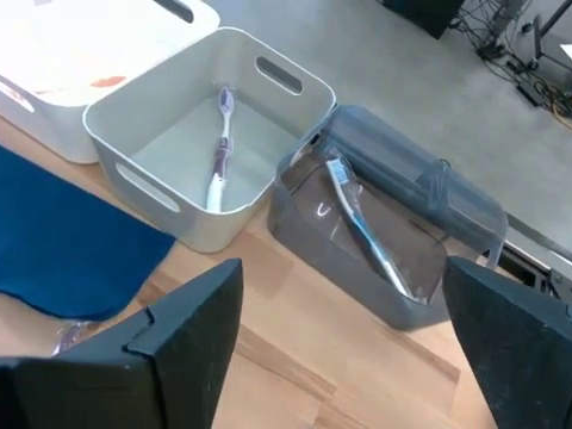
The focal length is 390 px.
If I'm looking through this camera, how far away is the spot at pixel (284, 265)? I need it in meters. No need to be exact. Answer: 0.36 m
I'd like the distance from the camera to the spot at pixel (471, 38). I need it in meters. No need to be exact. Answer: 2.62 m
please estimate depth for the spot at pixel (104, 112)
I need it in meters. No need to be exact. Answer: 0.31 m
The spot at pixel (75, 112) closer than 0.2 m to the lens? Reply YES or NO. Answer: NO
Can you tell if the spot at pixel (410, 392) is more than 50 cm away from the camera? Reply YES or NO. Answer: NO
